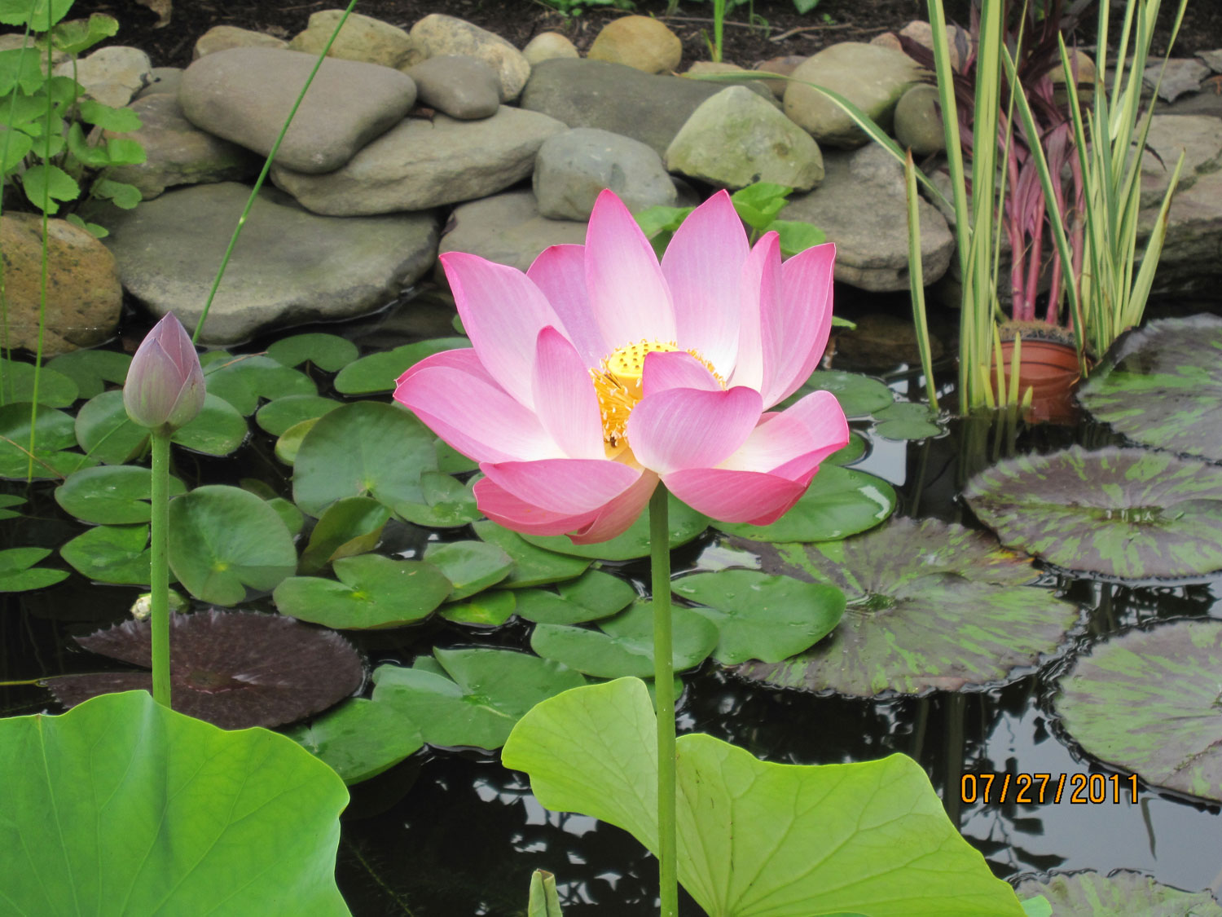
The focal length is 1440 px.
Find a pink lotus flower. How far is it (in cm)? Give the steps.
Pixel: (637, 374)
Opposite edges: (398, 400), (824, 345)
Size in pixels = sqrt((824 - 398)^2 + (400 - 345)^2) = 430 px
True size: about 19.3 cm
Depth = focal length * true size / size in pixels = 1440 * 19.3 / 430 = 64.6 cm
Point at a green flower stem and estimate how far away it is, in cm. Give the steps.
Pixel: (161, 567)
Opposite edges: (161, 430), (164, 704)
Size in pixels = sqrt((164 - 161)^2 + (704 - 430)^2) = 274 px
True size: about 12.9 cm
Depth = focal length * true size / size in pixels = 1440 * 12.9 / 274 = 67.8 cm
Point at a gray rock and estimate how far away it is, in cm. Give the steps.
Pixel: (264, 261)
Opposite edges: (115, 256), (430, 266)
Size in pixels = sqrt((430 - 115)^2 + (266 - 256)^2) = 315 px
True size: about 37.9 cm
Depth = focal length * true size / size in pixels = 1440 * 37.9 / 315 = 173.3 cm
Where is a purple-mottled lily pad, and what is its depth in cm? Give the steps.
Pixel: (916, 611)
Opposite edges: (733, 670), (1075, 611)
Size in pixels = sqrt((1075 - 733)^2 + (670 - 611)^2) = 347 px
True size: about 25.7 cm
Depth = focal length * true size / size in pixels = 1440 * 25.7 / 347 = 106.7 cm
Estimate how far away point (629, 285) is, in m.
0.70
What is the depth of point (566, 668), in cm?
99.4
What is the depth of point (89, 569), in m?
1.09
